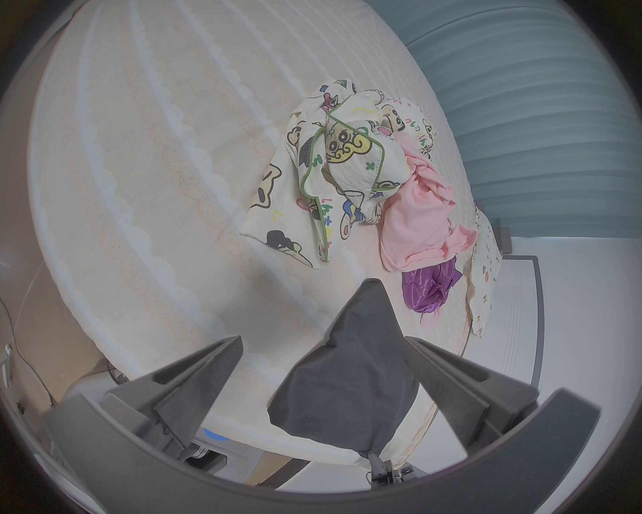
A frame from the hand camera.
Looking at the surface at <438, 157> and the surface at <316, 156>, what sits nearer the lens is the surface at <316, 156>.
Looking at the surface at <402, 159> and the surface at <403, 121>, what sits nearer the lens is the surface at <402, 159>.
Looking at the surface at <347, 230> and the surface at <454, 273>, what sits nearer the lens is the surface at <347, 230>.
